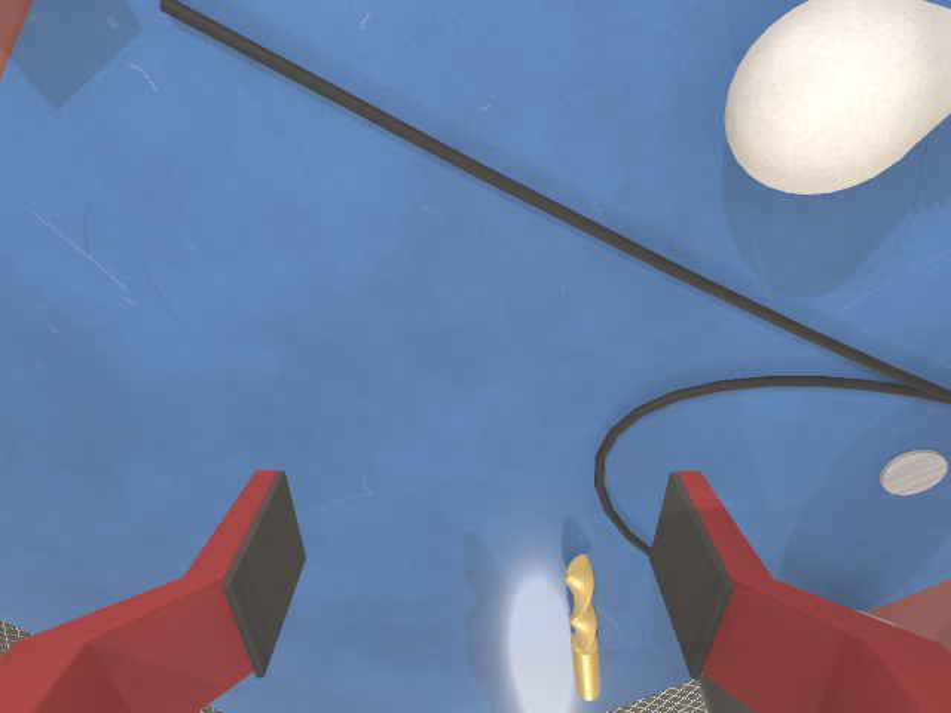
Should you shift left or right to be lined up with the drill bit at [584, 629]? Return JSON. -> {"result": "right"}
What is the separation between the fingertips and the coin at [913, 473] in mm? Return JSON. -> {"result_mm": 168}
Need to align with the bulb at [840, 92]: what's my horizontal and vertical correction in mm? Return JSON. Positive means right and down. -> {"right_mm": 61, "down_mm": -72}
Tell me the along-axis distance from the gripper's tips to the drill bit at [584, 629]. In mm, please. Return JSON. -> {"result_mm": 62}
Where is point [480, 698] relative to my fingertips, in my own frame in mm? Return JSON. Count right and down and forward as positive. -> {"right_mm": 2, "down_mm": 217, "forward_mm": 76}
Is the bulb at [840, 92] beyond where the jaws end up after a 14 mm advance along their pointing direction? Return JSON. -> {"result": true}
